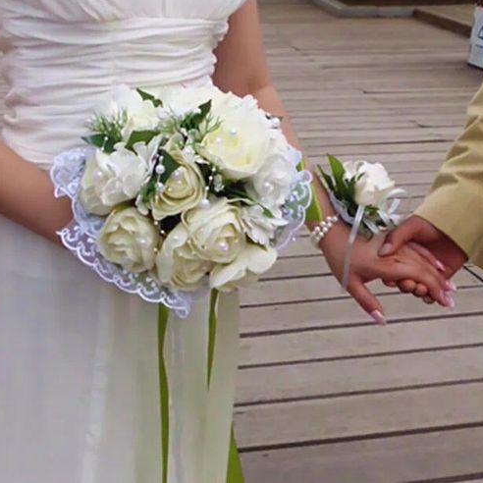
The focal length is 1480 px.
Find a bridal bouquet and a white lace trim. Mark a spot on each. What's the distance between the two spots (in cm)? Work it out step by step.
Bridal bouquet: at (181, 192), depth ≈ 147.5 cm
White lace trim: at (144, 280), depth ≈ 152.4 cm
Offset in the image plane ≈ 9.8 cm
Depth offset = 152.4 - 147.5 = 4.9 cm
Straight-line distance = sqrt(offset in the image plane^2 + depth offset^2) = sqrt(9.8^2 + 4.9^2) = 11.0 cm
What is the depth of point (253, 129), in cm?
151.4
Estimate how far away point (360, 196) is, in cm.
175.5
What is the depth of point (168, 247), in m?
1.479
